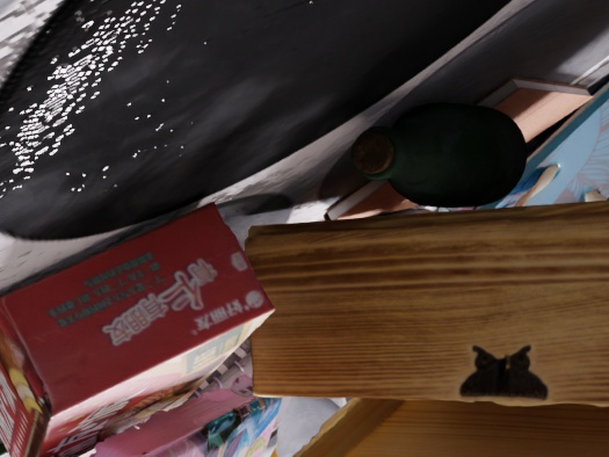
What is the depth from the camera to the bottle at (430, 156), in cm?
53.0
